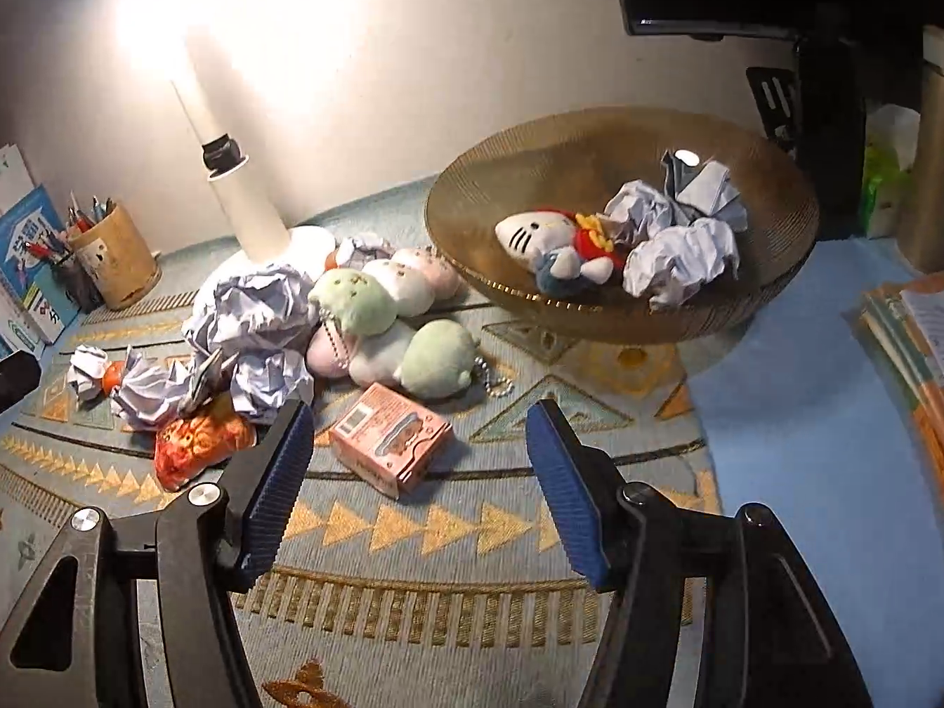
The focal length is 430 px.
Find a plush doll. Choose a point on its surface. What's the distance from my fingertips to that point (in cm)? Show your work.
Where the fingertips would meet: at (420, 415), depth: about 12.9 cm
Plush doll: at (347, 295), depth: about 24.4 cm
Ahead = object depth - fingertip depth = 24.4 - 12.9 = 11.5 cm
Right of the fingertips: about -4.1 cm
Down from the fingertips: about -3.7 cm
Distance = sqrt(ahead^2 + right^2 + down^2) = sqrt(11.5^2 + (-4.1)^2 + (-3.7)^2) = 12.8 cm
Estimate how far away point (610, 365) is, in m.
0.229
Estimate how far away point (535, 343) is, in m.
0.261
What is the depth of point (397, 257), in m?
0.304
